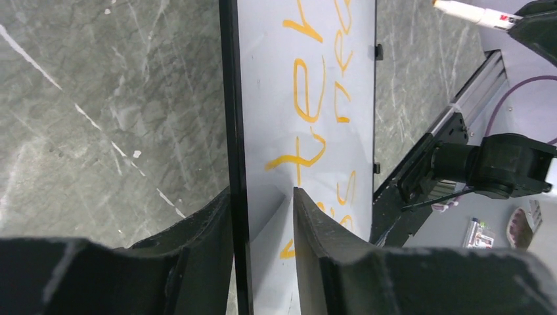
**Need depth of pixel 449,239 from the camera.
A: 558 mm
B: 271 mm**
A

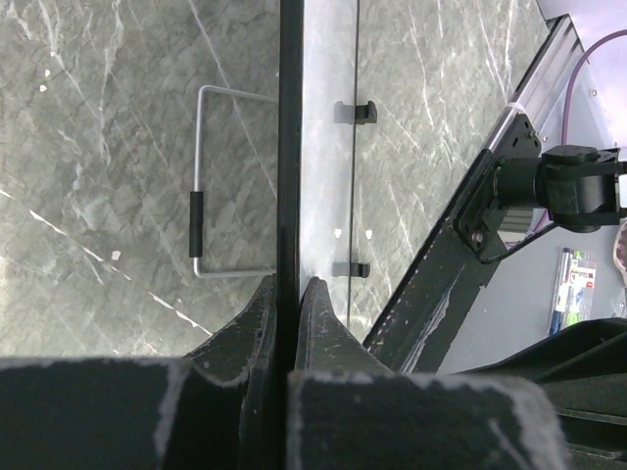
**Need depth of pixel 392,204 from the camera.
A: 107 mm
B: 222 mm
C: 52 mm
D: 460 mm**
D

